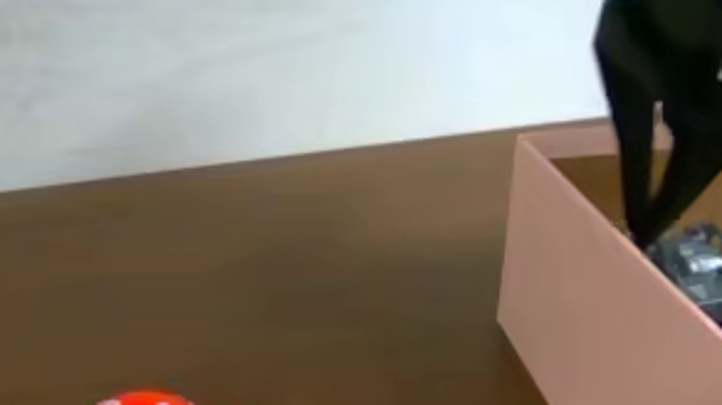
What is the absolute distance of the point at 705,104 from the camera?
278 mm

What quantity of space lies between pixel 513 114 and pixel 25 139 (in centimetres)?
38.5

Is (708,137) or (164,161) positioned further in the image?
(164,161)

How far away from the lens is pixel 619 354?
303 millimetres

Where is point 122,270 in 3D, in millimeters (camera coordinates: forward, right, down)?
(483, -149, 42)

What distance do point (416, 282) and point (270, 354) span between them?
0.343 ft

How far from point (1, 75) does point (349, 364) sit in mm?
346

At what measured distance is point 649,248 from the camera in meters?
0.343

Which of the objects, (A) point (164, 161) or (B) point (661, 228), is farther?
(A) point (164, 161)

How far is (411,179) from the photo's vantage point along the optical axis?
0.600 meters

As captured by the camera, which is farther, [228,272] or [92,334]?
[228,272]

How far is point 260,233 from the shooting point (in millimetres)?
527

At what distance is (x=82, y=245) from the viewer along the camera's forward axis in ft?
1.685

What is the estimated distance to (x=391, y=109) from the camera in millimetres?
654

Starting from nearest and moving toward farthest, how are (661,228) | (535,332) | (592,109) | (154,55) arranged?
(661,228) → (535,332) → (154,55) → (592,109)

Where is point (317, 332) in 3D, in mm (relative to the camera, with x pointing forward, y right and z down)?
(425, -24, 69)

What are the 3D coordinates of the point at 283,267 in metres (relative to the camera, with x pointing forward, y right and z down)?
(0.487, -0.048, 0.040)

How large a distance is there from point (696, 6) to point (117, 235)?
37.1 centimetres

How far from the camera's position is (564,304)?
1.149 ft

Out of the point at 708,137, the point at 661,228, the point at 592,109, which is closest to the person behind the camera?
the point at 708,137

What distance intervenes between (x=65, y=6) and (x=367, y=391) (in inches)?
13.94

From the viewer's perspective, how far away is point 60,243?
51.4cm

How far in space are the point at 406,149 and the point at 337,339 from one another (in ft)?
0.850
